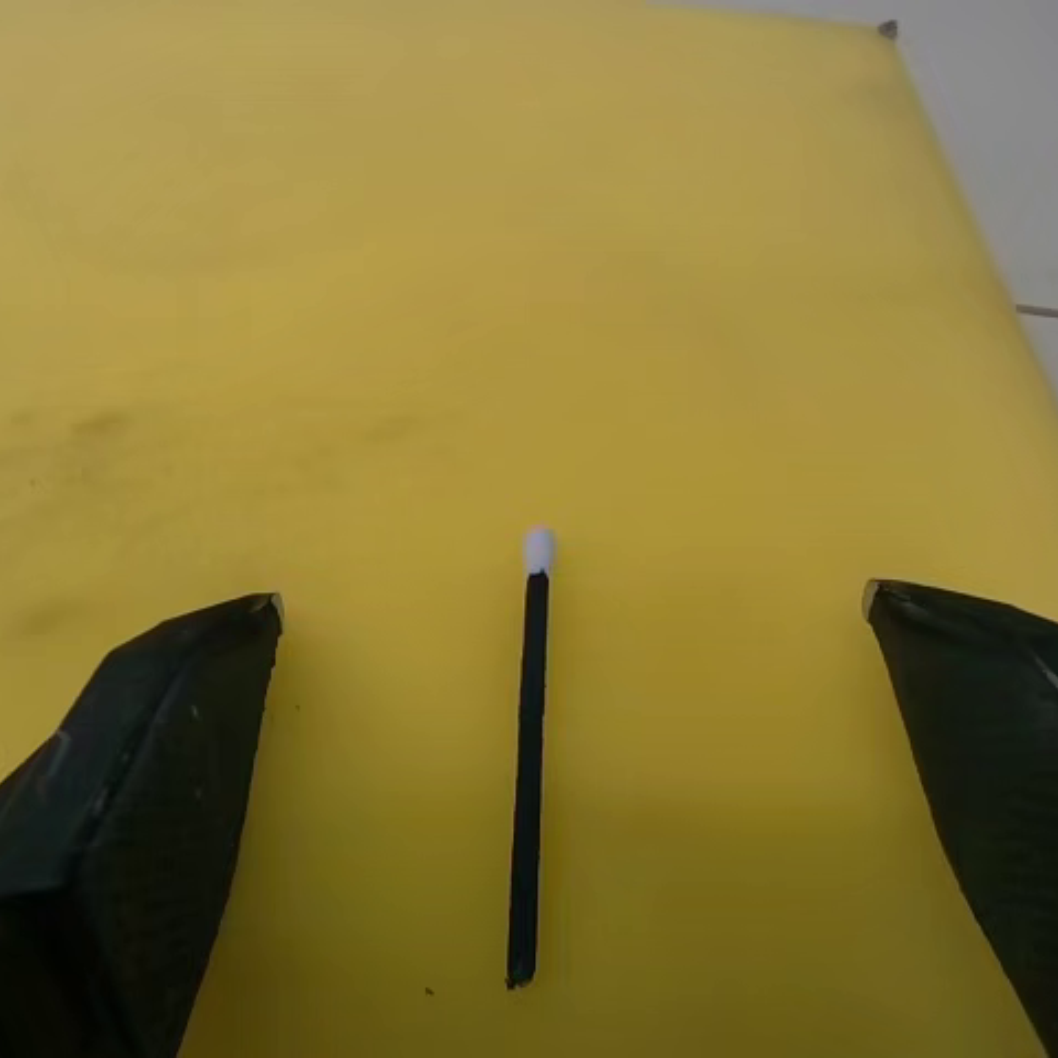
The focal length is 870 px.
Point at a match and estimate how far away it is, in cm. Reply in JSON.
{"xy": [527, 757], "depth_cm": 9.5}
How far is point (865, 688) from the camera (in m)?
0.099
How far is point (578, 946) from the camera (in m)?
0.086
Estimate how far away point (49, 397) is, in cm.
12.2
